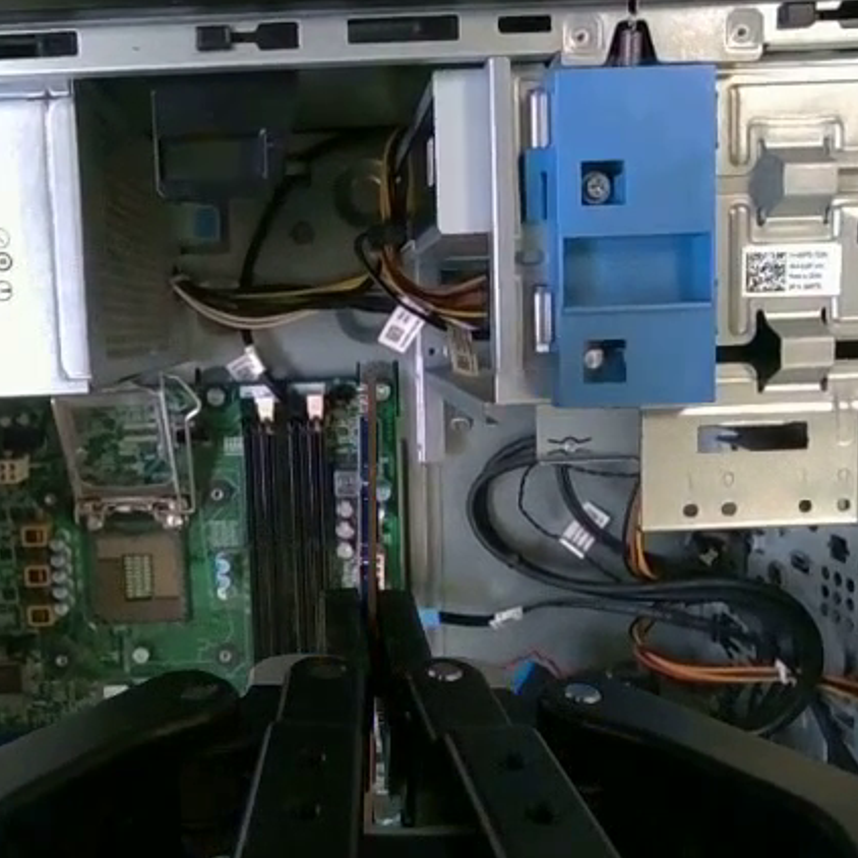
(1) How wide does the blue drive bracket at x=621, y=184 measure? (Unit: cm) Leave out the unit.
Solution: 4.1
(2) Longest side of the blue drive bracket at x=621, y=184 — how long? (Unit: cm) Leave out the unit.
Solution: 8.1
